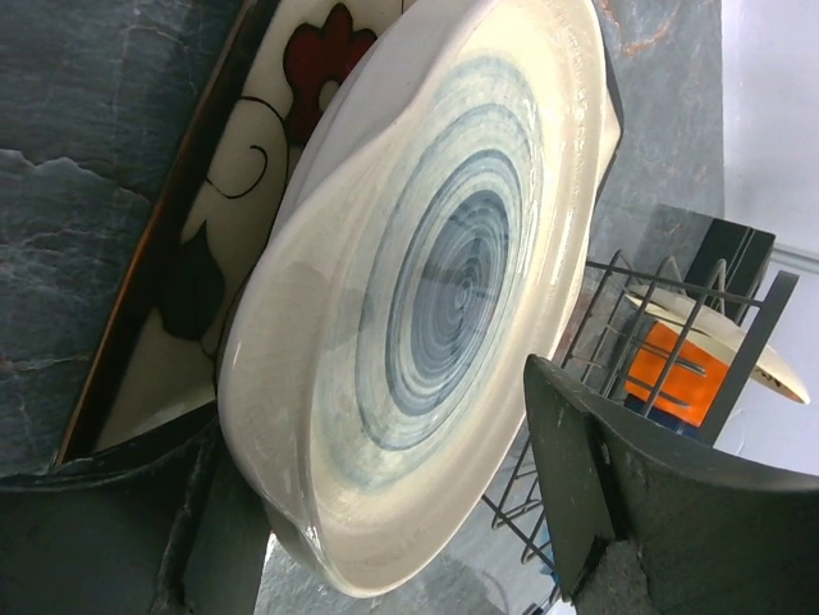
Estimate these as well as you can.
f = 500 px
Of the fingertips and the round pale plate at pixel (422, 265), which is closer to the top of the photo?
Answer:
The round pale plate at pixel (422, 265).
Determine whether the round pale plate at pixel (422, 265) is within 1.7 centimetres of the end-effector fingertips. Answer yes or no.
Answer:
No.
